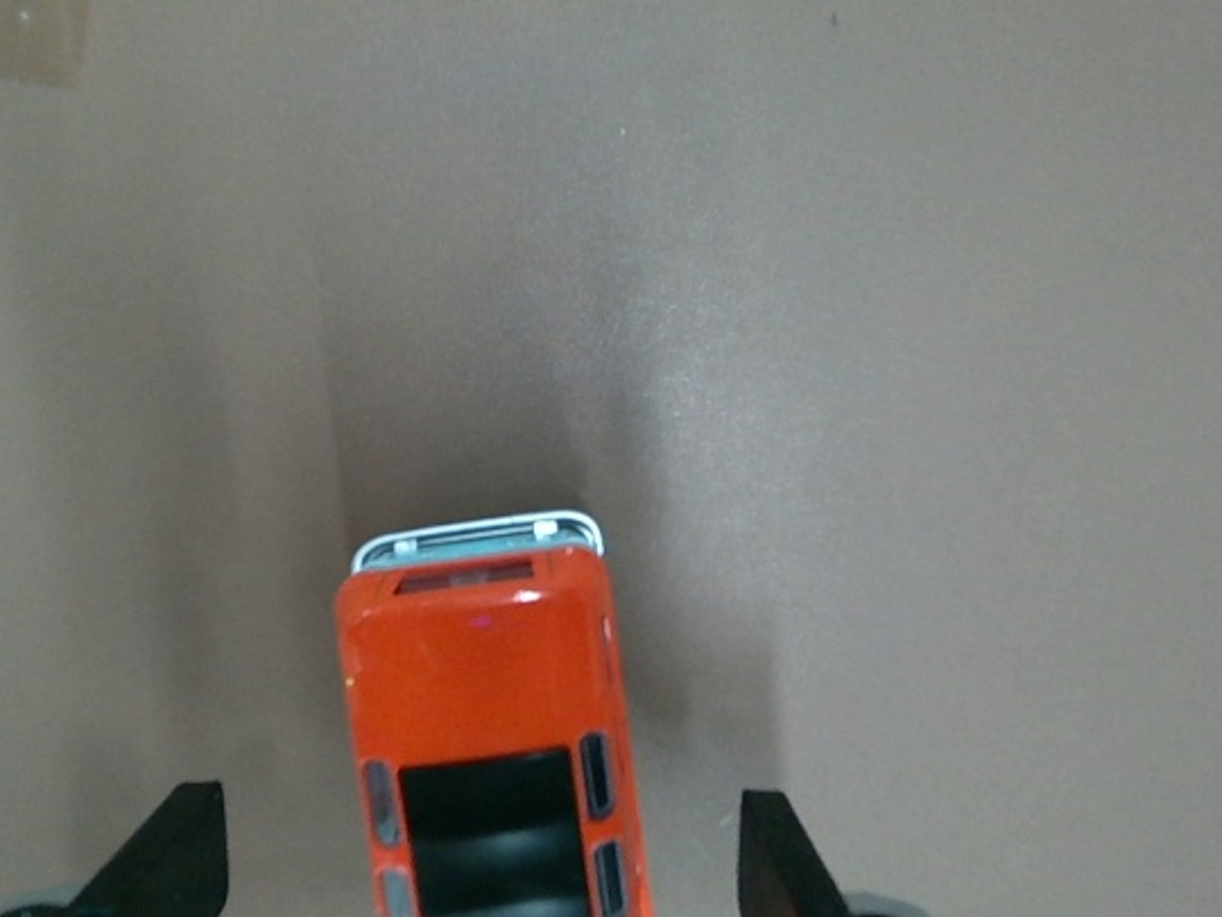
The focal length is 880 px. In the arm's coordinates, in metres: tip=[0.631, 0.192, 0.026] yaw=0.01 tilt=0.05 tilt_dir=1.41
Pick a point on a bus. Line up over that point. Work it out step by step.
Bus: at (494, 807)
Going straight down, the gripper lands at: (491, 811)
Offset right in the picture ~ 0.002 m
Offset up in the picture ~ 0.013 m
Picture right, in the arm's axes = (cos(yaw), sin(yaw)) = (cos(0.01), sin(0.01)) = (1.000, 0.010)
Picture up, in the arm's axes = (-sin(yaw), cos(yaw)) = (-0.010, 1.000)
Move = offset right * picture right + offset up * picture up = 0.002 * (1.000, 0.010) + 0.013 * (-0.010, 1.000) = (0.002, 0.013) m
Goal = tip + move = (0.631, 0.192) + (0.002, 0.013) = (0.633, 0.205) m
Length of the move = sqrt(0.002**2 + 0.013**2) = 0.013 m
Lined up already (within 0.02 m)? 0.013 < 0.02, so yes
